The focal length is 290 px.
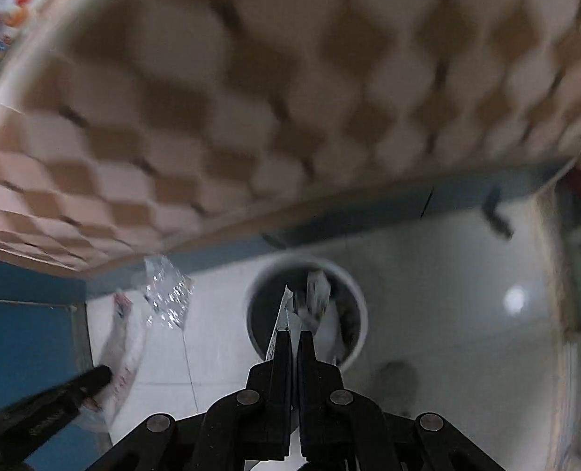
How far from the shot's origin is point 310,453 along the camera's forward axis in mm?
60

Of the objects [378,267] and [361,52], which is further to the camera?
[378,267]

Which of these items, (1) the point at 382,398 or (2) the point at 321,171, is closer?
(2) the point at 321,171

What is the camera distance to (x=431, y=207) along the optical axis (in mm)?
601

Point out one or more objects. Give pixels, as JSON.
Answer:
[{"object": "round waste bin", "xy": [307, 313]}, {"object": "white paper scrap", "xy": [284, 317]}]

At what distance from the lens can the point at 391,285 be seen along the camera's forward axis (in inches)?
28.40

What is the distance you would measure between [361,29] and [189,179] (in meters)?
0.18

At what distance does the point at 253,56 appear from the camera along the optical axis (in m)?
0.14

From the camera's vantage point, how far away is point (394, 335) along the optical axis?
690 mm

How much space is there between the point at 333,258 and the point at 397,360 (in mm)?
327

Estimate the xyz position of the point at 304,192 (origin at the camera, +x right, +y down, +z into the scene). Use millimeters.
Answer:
(14, -44, 291)

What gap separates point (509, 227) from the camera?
0.66 meters

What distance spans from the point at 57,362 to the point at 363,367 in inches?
45.29

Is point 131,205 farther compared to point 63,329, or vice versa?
point 63,329

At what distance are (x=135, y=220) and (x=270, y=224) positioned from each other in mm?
159

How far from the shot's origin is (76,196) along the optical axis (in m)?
0.21

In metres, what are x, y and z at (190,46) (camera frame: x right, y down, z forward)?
(-0.053, -0.104, 0.124)

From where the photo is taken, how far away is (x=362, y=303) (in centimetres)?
47.7
